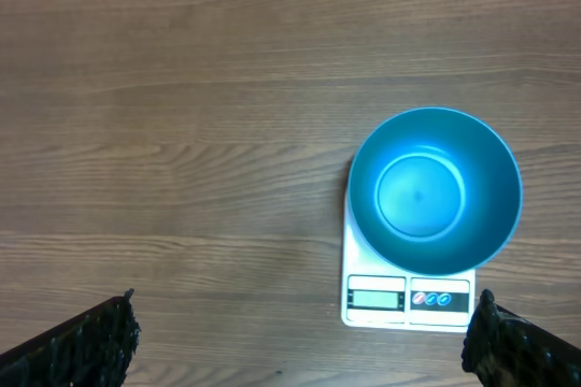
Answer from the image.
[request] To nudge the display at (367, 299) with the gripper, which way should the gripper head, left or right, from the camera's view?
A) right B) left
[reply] A
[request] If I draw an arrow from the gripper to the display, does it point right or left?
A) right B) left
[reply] A
